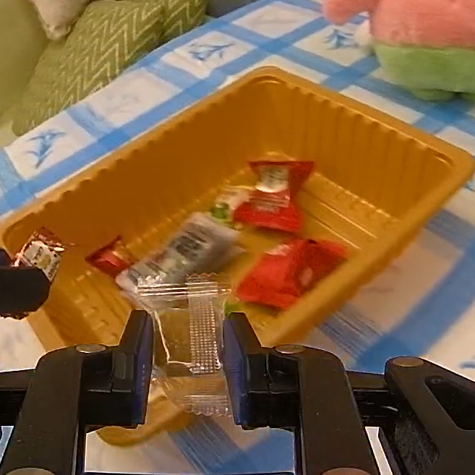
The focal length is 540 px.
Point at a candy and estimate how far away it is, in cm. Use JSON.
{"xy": [287, 271], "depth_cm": 32.4}
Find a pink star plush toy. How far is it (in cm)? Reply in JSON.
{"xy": [460, 20], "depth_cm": 36.5}
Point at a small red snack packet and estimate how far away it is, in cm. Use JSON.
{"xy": [270, 206], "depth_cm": 37.6}
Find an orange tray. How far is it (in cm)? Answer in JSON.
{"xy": [379, 180], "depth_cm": 36.9}
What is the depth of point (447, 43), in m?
0.382
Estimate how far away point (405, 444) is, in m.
0.073
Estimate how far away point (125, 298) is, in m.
0.370
